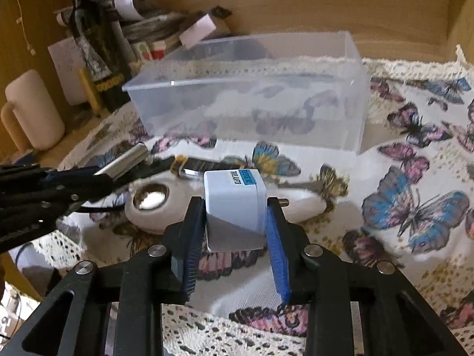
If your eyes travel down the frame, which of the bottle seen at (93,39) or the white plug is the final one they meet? the white plug
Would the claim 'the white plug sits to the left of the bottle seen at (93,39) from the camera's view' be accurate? no
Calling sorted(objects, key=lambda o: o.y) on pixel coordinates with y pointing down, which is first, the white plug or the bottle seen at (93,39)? the bottle
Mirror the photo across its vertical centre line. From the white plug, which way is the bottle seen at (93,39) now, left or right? right
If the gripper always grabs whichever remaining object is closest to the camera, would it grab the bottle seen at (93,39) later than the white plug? yes
